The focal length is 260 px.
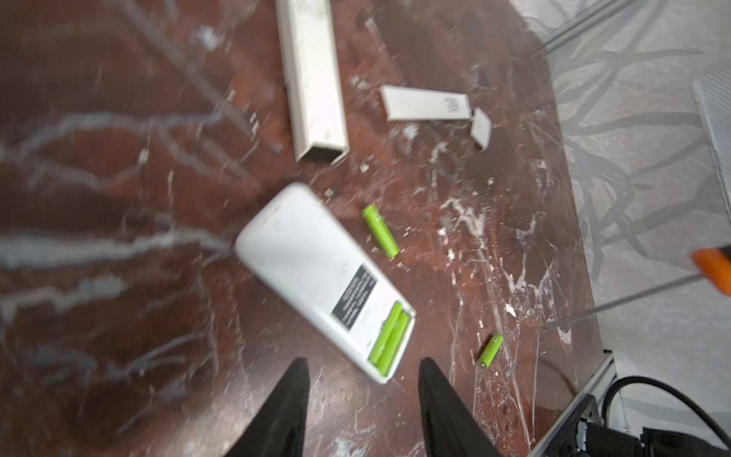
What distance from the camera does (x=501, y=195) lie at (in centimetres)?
36.0

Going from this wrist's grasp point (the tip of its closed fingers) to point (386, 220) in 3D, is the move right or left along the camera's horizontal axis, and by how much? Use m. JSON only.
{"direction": "right", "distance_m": 0.020}

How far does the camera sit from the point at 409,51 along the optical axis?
0.907 feet

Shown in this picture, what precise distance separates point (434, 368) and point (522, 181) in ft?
1.39

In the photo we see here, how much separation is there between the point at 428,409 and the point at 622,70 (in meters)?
0.85

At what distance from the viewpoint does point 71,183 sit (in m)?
0.11

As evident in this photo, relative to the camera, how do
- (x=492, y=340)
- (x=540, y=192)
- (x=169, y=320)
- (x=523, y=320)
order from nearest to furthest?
(x=169, y=320) → (x=492, y=340) → (x=523, y=320) → (x=540, y=192)

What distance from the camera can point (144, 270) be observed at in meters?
0.12

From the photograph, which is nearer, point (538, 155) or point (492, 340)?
point (492, 340)

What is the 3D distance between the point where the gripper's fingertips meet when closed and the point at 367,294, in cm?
7.8

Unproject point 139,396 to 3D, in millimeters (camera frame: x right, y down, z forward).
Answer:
(-97, 68, 110)

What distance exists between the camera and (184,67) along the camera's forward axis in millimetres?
141

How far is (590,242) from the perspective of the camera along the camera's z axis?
0.61 m

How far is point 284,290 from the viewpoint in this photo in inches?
5.57

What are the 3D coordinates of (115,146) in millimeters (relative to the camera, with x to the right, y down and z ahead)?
(-115, -35, 118)

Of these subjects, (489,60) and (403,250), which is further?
(489,60)

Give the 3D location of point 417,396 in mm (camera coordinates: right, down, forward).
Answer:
(43, 127, 207)

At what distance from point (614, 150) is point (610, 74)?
17.0 centimetres

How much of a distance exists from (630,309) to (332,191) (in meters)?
0.74

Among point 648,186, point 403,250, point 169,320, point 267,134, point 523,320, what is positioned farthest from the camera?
point 648,186

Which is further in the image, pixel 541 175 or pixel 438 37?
pixel 541 175

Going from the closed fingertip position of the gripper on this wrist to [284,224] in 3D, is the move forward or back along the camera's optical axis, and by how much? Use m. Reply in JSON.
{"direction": "forward", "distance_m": 0.050}

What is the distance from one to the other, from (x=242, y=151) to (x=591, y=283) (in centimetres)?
78.4

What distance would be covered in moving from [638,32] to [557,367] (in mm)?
702

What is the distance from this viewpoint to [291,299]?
14.4cm

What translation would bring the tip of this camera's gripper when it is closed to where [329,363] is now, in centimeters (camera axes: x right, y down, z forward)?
(-2.2, 3.2, 7.2)

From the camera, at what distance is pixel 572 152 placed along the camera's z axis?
2.124 feet
